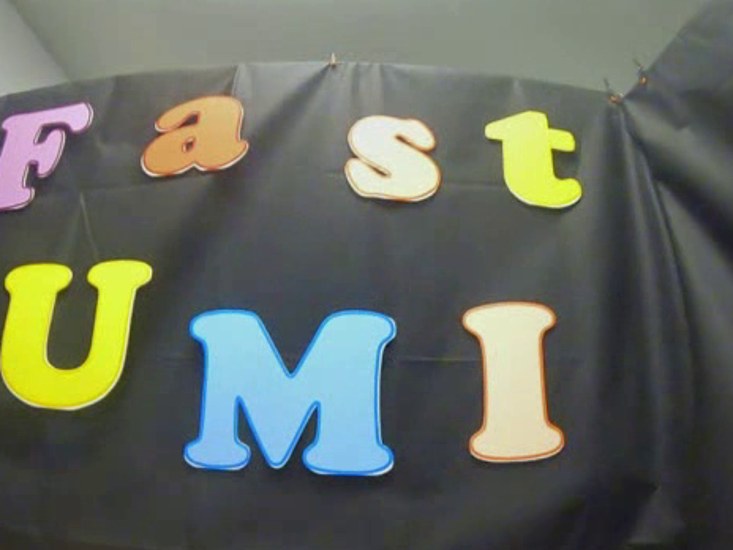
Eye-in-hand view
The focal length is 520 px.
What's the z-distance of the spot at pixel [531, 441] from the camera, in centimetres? 77.1 centimetres
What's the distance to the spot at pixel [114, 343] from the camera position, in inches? 32.6 inches
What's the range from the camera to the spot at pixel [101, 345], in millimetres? 823 millimetres
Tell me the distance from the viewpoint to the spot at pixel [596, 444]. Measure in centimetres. 77.0 centimetres
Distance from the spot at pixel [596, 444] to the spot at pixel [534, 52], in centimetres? 262.7 centimetres
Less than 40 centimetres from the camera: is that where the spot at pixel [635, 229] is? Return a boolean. False
